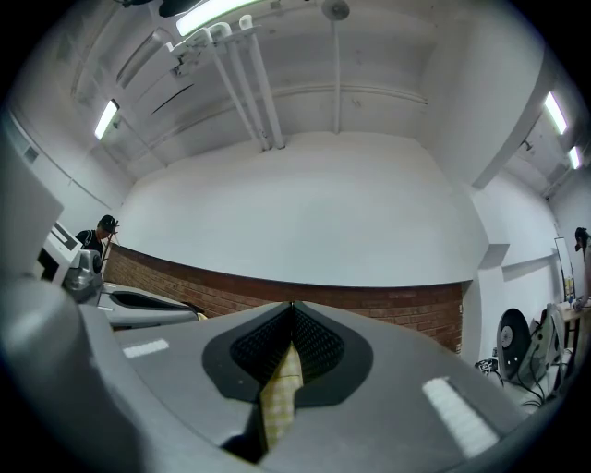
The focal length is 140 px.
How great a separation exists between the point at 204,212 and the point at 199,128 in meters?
1.359

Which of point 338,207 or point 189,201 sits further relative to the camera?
point 189,201

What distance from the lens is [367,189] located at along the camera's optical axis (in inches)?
39.96

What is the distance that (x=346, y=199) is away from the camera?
1.007 m

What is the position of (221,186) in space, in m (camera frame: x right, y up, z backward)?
(-0.774, 0.496, -1.323)

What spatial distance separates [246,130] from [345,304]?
7.106 ft

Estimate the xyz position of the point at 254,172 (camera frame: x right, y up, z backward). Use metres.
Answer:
(-0.409, 0.618, -1.312)

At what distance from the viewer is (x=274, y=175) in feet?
4.048

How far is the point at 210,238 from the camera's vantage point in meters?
1.066

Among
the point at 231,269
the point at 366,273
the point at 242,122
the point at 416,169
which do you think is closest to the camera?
the point at 366,273

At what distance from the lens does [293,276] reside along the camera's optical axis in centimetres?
84.1

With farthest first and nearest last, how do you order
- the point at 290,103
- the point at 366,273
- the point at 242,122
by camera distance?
the point at 242,122
the point at 290,103
the point at 366,273

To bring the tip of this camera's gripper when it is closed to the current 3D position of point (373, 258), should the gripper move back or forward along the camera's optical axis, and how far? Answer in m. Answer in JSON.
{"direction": "forward", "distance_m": 0.696}

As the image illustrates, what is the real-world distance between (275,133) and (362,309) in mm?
1746

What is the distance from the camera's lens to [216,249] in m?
1.012

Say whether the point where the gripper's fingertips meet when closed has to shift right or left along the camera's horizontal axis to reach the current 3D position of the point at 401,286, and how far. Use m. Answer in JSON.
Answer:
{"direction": "right", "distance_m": 0.663}

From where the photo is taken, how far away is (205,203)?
1258 mm

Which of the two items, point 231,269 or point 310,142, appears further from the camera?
point 310,142

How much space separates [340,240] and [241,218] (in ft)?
2.562

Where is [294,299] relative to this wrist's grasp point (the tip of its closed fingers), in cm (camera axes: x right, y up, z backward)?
(0.2, -40.2, -79.3)

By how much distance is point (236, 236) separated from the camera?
40.43 inches

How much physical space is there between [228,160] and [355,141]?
4.962ft

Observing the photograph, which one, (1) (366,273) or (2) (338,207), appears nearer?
(1) (366,273)

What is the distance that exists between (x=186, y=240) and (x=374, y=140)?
2.210m

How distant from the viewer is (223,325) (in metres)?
0.062

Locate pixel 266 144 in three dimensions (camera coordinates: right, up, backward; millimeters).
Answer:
(-318, 994, -1388)

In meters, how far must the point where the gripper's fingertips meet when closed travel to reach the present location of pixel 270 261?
0.824
